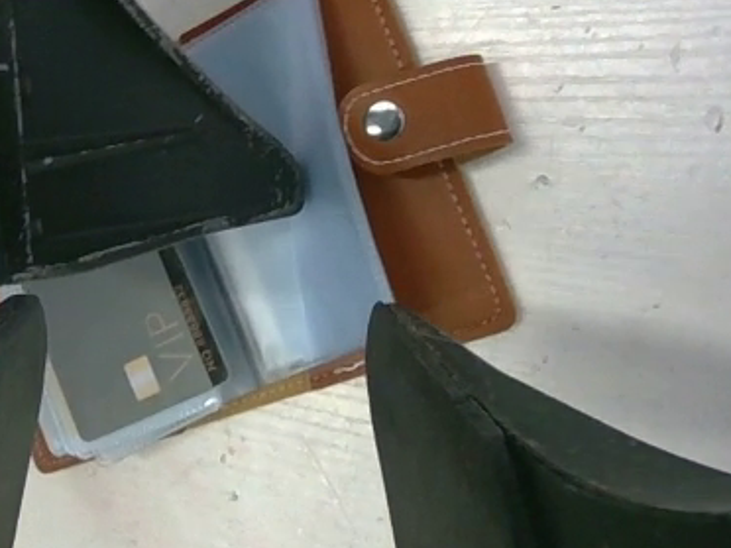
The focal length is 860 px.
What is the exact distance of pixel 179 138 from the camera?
0.187m

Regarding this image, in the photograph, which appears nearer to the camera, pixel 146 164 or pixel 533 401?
pixel 533 401

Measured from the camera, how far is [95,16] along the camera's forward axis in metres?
0.165

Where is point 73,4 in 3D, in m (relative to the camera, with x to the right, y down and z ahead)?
(-0.058, -0.054, 0.161)

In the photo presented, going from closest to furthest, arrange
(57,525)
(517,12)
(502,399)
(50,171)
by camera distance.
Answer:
1. (502,399)
2. (50,171)
3. (517,12)
4. (57,525)

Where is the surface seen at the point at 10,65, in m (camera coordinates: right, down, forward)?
(-0.065, -0.038, 0.146)

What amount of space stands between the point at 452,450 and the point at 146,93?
0.373 feet

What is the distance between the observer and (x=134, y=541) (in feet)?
0.864

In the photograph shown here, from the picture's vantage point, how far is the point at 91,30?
0.165m

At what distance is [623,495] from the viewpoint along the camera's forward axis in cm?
6.8

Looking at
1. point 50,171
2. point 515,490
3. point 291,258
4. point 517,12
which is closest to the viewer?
point 515,490

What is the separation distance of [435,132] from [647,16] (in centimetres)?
5.2

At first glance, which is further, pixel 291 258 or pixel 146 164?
pixel 291 258

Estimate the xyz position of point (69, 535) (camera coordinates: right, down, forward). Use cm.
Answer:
(-9.7, 8.6, 27.2)

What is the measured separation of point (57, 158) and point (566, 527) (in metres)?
0.129

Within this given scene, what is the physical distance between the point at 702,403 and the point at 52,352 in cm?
16.6

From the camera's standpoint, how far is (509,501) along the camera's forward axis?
8.2cm

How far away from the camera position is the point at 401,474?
0.406 feet

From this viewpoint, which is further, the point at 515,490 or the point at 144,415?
the point at 144,415

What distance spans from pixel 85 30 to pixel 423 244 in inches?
3.83

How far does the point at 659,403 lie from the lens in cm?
20.7

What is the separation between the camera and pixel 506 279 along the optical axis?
215 millimetres

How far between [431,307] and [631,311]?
45mm
